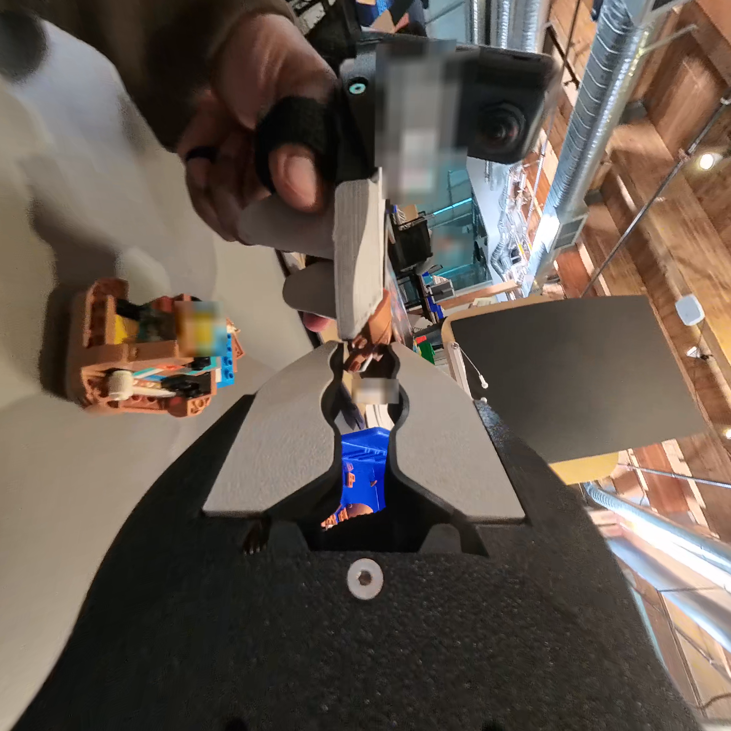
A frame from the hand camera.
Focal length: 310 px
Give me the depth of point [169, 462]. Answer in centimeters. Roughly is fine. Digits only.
17
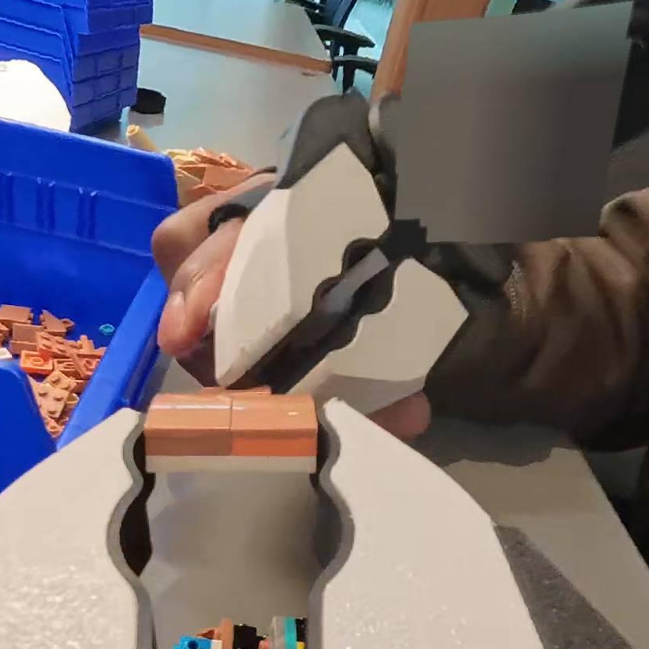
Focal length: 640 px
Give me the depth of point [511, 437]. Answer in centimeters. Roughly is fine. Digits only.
40
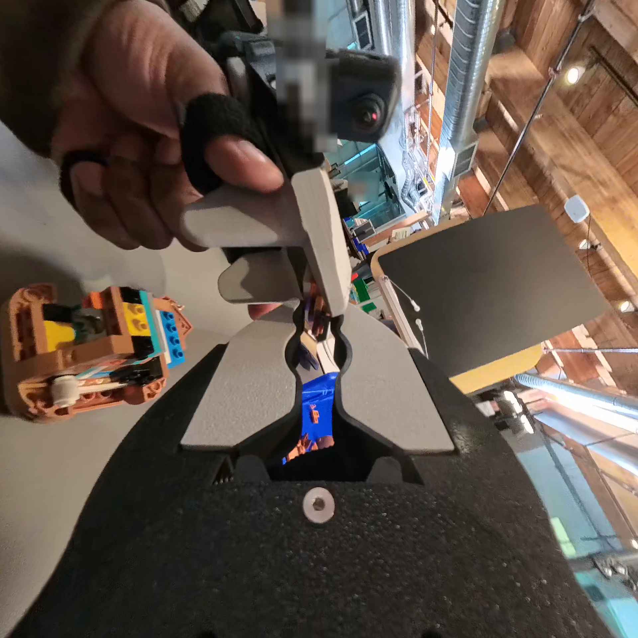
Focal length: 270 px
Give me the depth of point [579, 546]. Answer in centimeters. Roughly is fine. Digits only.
438
